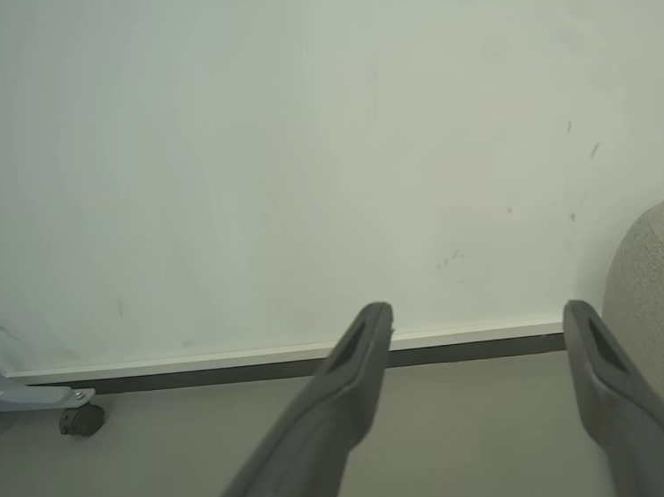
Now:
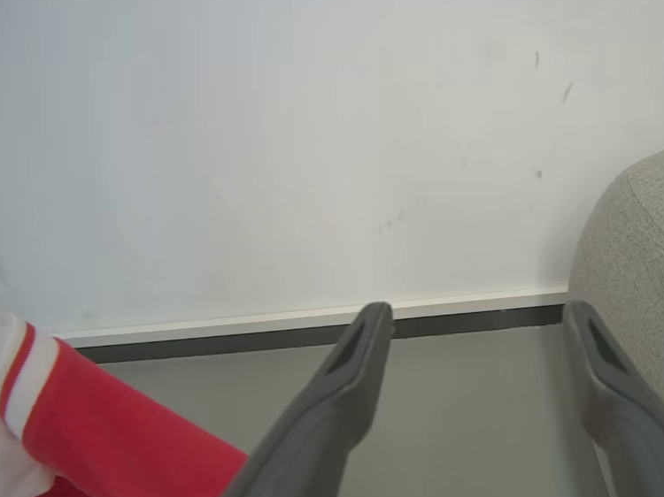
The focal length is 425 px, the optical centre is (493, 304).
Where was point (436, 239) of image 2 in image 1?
[485, 273]
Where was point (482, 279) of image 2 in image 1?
[523, 307]
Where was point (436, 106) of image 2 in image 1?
[488, 166]
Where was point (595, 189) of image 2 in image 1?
[620, 228]
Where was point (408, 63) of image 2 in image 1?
[466, 134]
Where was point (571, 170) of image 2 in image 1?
[599, 213]
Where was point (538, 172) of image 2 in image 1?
[571, 216]
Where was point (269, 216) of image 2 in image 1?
[348, 257]
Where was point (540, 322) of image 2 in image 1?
hidden
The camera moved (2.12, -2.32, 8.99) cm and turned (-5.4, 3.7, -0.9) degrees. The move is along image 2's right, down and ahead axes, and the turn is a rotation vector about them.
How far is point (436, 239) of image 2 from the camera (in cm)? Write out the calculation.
Same point in image 1: (485, 273)
Lens distortion: small
With the camera's turn undone = (485, 273) rotated by (5.4, -3.7, 0.9) degrees = (458, 232)
Parallax in x = 458 - 436 = 22 px
Pixels from centre = 458 - 493 = -35 px
Depth = (focal length · move right - pixels from centre · move ahead) / parallax = (425 · 2.12 - (-35) · 8.99) / 22 = (901 - (-314.65)) / 22 = 1215.65 / 22 = 55.3 cm
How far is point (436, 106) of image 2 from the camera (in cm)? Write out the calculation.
Same point in image 1: (488, 166)
Lens distortion: small
With the camera's turn undone = (488, 166) rotated by (5.4, -3.7, 0.9) degrees = (462, 119)
Parallax in x = 462 - 436 = 26 px
Pixels from centre = 462 - 493 = -31 px
Depth = (focal length · move right - pixels from centre · move ahead) / parallax = (425 · 2.12 - (-31) · 8.99) / 26 = (901 - (-278.69)) / 26 = 1179.69 / 26 = 45.4 cm
